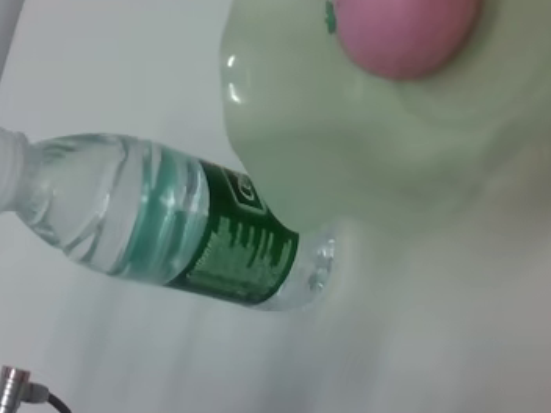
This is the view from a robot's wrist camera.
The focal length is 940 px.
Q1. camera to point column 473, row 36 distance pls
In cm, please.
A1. Around 41.1 cm

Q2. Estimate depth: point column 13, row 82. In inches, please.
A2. Around 30.5 in

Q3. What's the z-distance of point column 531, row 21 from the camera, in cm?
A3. Around 39.4 cm

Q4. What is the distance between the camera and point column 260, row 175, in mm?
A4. Around 417 mm

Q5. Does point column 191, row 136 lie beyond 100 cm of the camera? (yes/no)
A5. No

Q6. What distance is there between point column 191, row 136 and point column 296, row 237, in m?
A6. Around 0.156 m

